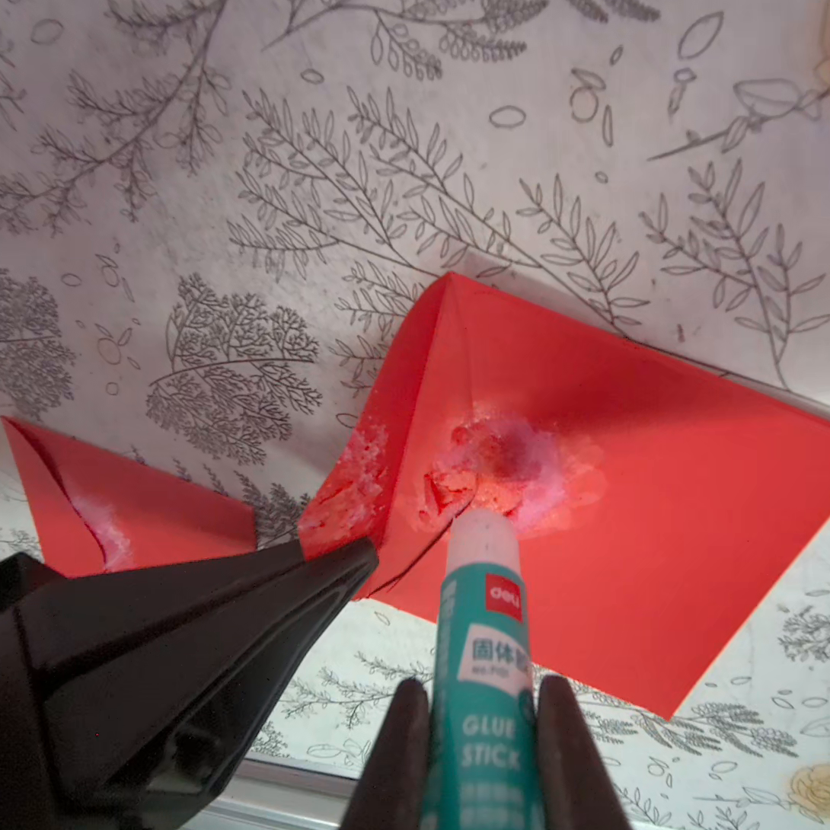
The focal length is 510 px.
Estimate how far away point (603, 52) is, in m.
0.10
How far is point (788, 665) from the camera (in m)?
0.16
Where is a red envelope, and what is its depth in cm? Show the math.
Position in the image: (669, 543)
Endpoints: (361, 416), (778, 580)
Apparent size = sqrt((778 - 361)**2 + (580 - 416)**2) = 448 px
Physical size ~ 12.3 cm
Distance = focal length * physical size / apparent size = 510 * 12.3 / 448 = 14.0 cm
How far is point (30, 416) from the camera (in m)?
0.18
